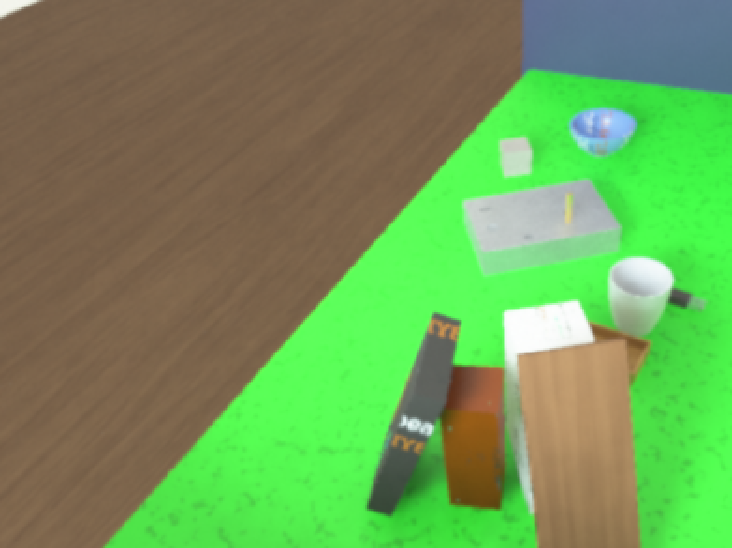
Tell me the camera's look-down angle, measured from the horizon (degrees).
39

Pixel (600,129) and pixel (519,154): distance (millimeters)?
138

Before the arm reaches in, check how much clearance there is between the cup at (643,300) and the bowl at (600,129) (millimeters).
265

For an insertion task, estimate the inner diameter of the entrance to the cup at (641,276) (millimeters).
54

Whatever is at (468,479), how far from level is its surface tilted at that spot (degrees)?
90

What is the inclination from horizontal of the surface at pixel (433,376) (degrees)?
20

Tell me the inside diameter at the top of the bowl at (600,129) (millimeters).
76

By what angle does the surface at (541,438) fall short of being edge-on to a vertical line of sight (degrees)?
28

